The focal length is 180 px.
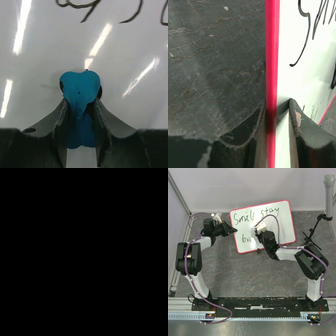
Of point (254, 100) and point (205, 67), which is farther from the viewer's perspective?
point (254, 100)

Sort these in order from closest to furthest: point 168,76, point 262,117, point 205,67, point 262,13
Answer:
point 262,117 → point 168,76 → point 205,67 → point 262,13

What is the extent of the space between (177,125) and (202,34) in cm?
11.6

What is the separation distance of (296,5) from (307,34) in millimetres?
31

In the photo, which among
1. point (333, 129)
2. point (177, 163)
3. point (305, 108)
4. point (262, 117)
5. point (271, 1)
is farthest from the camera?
point (333, 129)

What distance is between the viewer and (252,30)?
0.988 feet

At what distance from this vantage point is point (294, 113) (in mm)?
106

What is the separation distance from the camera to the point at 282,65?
0.105m

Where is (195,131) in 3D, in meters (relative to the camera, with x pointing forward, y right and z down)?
(0.220, -0.065, 0.055)

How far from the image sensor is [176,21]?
0.226m

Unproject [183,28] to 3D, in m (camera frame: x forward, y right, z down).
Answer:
(0.230, -0.082, -0.068)

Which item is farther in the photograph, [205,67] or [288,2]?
[205,67]

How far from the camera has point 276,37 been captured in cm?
9.1

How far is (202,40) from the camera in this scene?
0.796ft

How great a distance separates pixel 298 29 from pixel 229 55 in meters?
0.170

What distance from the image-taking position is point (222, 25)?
0.868ft

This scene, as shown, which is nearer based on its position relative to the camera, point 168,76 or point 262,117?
point 262,117

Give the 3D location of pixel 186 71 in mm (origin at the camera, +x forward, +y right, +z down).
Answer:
(224, -77, -15)

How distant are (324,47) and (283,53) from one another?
82 millimetres

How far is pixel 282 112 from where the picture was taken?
0.134 metres

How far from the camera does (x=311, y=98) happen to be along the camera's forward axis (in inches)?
7.44
